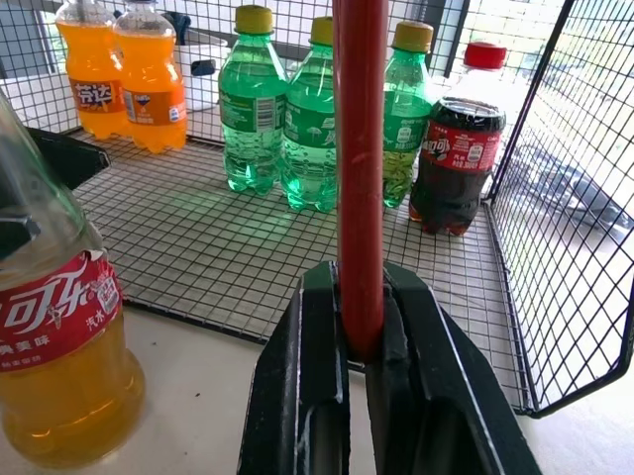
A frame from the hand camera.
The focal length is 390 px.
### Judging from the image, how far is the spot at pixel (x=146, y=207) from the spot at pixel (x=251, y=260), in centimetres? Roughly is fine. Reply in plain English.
Taking depth into account, the spot at pixel (x=146, y=207) and the spot at pixel (x=251, y=260) are 12cm apart.

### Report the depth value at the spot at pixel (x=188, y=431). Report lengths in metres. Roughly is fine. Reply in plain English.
The camera sees the spot at pixel (x=188, y=431) at a depth of 0.19m.

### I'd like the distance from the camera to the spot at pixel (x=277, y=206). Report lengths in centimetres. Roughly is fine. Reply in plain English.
From the viewpoint of this photo, the spot at pixel (x=277, y=206) is 37cm away.

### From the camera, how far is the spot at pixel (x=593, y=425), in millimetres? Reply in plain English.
In this image, the depth of the spot at pixel (x=593, y=425) is roughly 211mm.

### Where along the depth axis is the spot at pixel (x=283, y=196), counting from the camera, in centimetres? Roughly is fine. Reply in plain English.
The spot at pixel (x=283, y=196) lies at roughly 39cm from the camera.

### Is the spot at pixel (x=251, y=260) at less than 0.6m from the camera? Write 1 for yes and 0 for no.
1

